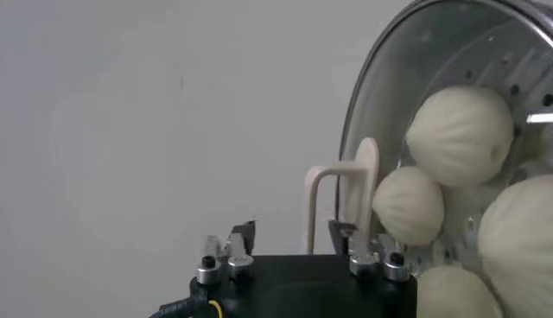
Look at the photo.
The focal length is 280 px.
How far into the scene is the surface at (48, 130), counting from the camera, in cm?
50.0 centimetres

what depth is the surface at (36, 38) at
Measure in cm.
48.9 centimetres

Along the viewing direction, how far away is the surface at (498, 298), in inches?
7.6 inches

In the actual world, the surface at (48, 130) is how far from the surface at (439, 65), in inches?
23.9 inches

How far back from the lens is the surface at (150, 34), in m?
0.489 metres

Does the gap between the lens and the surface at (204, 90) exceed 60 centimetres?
no

